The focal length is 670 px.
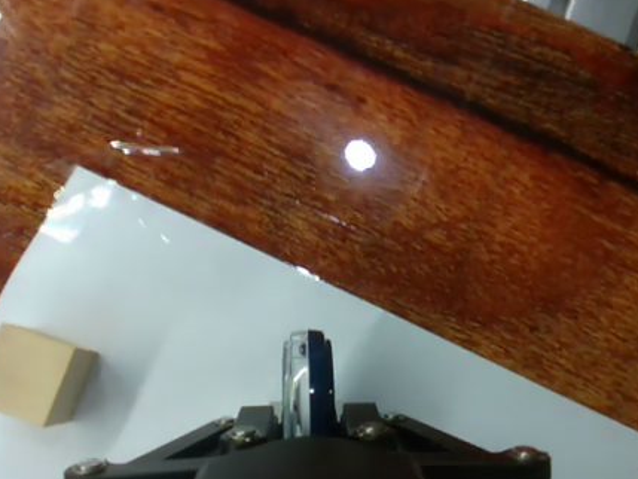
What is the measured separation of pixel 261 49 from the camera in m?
0.309

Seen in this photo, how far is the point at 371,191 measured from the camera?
0.298 meters

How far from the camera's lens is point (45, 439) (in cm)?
27.3

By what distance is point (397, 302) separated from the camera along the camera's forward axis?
11.37 inches

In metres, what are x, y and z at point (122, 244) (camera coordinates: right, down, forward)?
(-0.085, 0.002, 0.290)

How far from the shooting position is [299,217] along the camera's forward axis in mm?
295

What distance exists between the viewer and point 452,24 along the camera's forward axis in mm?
315

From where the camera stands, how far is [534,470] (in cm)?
11.8

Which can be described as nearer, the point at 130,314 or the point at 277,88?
the point at 130,314

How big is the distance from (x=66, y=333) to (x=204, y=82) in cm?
12.5

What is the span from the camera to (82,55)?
306 millimetres

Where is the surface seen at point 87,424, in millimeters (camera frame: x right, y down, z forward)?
(-94, 75, 275)

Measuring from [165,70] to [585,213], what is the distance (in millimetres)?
199

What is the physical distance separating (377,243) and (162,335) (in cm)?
9.9

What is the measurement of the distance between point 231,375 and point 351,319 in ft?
0.182

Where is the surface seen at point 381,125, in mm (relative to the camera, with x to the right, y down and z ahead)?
(28, -52, 304)

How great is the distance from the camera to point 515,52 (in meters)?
0.313

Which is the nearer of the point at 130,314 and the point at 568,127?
the point at 130,314

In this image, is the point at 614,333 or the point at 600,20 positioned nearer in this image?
the point at 614,333

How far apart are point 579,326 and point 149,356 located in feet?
0.599

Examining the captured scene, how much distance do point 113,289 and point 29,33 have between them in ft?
0.412
